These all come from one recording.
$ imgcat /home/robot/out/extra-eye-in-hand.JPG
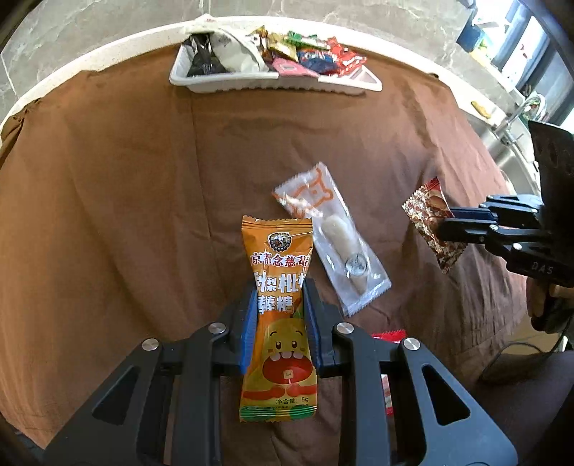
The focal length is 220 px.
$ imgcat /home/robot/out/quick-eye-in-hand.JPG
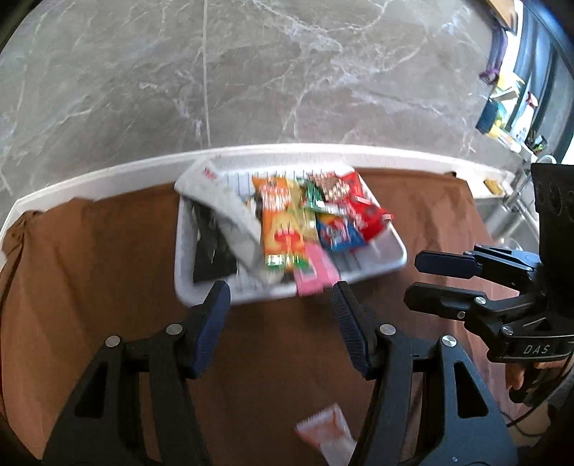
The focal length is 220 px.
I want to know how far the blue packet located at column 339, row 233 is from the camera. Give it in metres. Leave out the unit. 0.248
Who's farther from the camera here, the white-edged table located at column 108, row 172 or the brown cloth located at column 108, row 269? white-edged table
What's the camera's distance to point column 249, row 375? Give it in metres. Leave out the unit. 0.180
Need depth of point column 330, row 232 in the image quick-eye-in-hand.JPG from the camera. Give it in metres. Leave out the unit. 0.251
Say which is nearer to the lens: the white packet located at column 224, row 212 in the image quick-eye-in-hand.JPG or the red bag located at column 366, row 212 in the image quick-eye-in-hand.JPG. white packet
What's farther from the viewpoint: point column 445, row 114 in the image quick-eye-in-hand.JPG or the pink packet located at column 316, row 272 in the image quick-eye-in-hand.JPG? point column 445, row 114 in the image quick-eye-in-hand.JPG
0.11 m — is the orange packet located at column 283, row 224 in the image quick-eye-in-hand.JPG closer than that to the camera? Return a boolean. False
